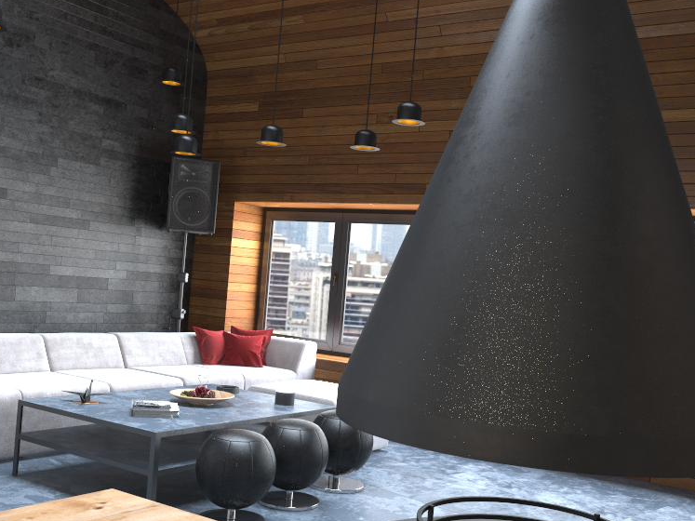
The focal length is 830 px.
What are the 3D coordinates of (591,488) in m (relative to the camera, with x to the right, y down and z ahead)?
(1.63, 1.53, 5.48)

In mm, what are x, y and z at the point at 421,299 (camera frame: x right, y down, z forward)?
(197, 102, 2180)

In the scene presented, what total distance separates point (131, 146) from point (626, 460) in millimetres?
6591

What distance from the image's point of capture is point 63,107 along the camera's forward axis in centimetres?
708

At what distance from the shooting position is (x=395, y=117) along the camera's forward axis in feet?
23.7

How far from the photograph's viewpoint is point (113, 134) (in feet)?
24.8

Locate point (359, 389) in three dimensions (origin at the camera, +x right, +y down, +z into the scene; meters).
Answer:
(0.03, 0.35, 2.23)

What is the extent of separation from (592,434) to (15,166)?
5953mm

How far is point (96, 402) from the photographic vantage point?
475cm

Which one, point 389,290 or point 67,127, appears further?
point 67,127

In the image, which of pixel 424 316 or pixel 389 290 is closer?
pixel 424 316

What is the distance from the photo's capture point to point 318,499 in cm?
459

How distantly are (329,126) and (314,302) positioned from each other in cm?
174

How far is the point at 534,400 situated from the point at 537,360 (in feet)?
0.32

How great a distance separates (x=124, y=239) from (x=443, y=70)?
10.8ft

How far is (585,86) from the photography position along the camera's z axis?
2.22 meters

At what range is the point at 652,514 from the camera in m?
4.95

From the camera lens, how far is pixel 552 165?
2.14 metres

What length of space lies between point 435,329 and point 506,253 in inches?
10.3

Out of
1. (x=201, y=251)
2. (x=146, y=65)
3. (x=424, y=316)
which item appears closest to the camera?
(x=424, y=316)

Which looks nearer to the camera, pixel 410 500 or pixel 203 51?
pixel 410 500

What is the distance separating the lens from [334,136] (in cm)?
757

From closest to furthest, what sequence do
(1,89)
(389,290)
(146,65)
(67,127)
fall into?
(389,290)
(1,89)
(67,127)
(146,65)
